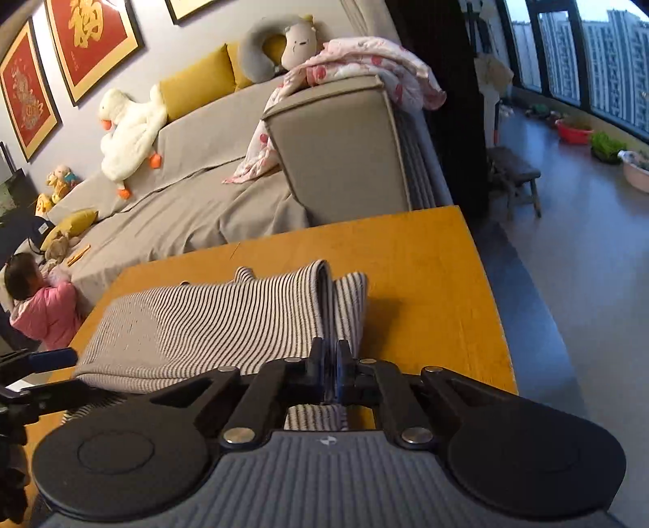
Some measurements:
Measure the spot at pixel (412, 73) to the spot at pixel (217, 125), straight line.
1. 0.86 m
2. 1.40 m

1

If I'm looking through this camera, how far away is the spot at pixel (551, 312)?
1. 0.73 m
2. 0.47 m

1

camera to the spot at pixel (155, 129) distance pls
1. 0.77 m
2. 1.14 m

2

